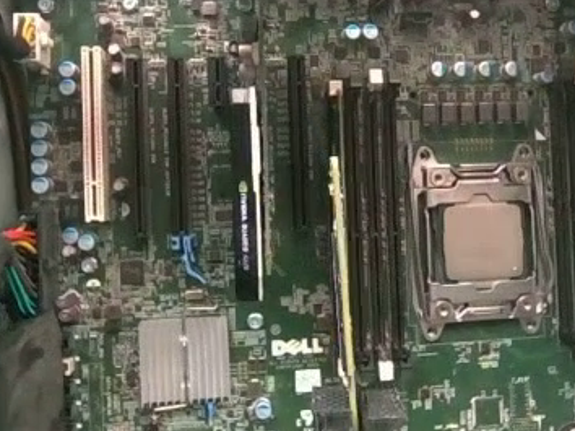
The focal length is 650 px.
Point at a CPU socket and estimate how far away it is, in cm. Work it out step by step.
Position in the image: (481, 261)
Opposite edges: (471, 165), (484, 319)
Size in pixels = √((484 - 471)² + (319 - 165)²) = 155 px
True size ≈ 8.2 cm
Distance = focal length × true size / size in pixels = 650 × 8.2 / 155 = 34.4 cm
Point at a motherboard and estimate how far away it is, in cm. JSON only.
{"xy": [314, 187], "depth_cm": 33.8}
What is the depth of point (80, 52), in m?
0.326
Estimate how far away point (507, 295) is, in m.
0.342
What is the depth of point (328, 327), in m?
0.336
